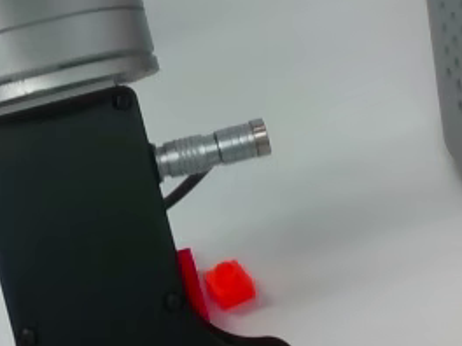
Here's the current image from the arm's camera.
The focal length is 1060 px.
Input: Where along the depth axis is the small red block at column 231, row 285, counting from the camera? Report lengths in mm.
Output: It's roughly 426 mm from the lens.
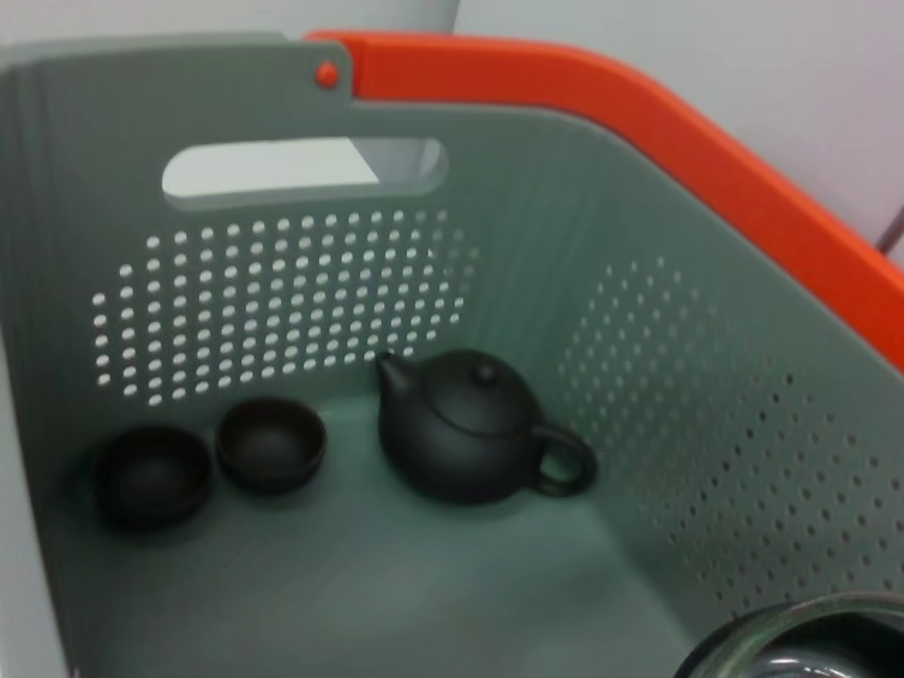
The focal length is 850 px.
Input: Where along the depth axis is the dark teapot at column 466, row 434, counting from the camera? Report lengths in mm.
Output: It's roughly 377 mm from the lens.
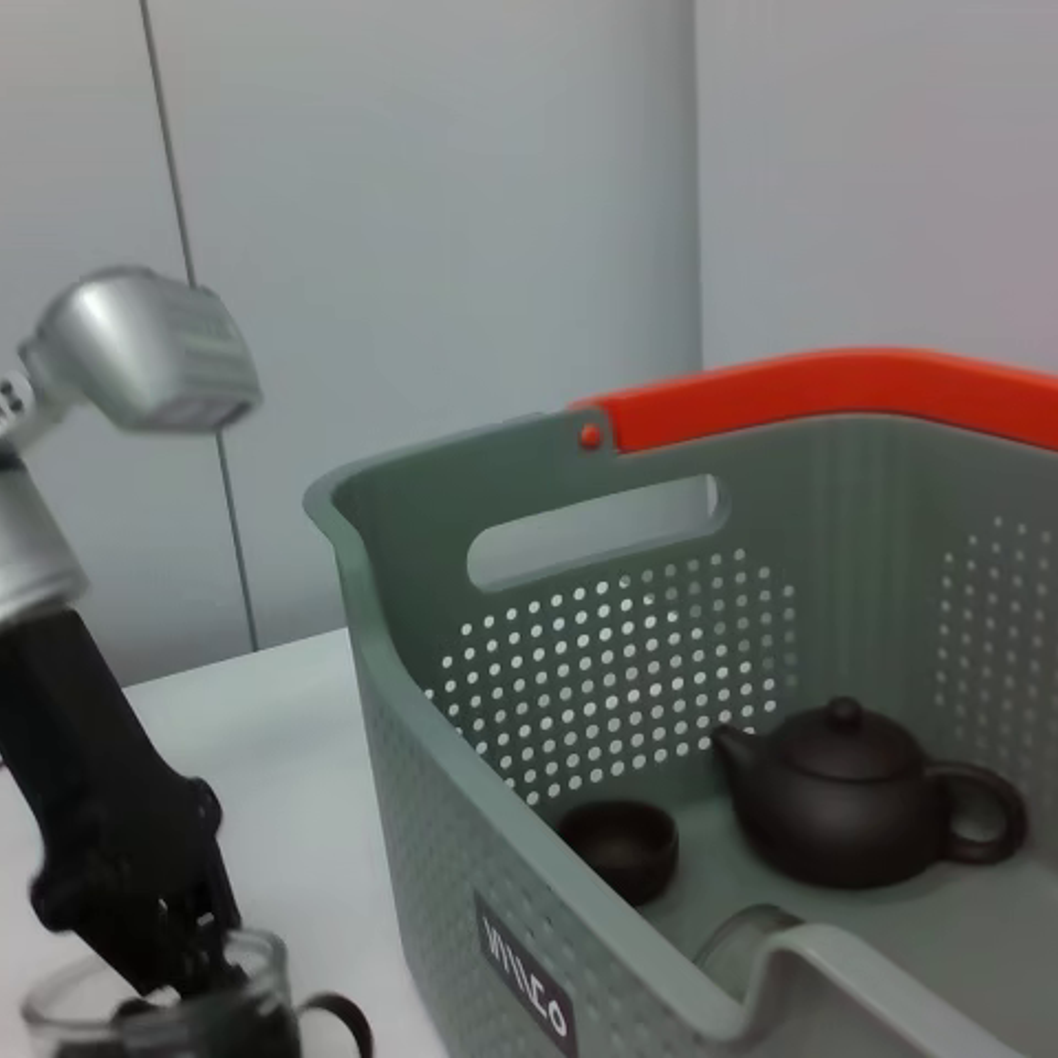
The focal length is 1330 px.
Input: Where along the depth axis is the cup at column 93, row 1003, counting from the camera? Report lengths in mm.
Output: It's roughly 513 mm from the lens.
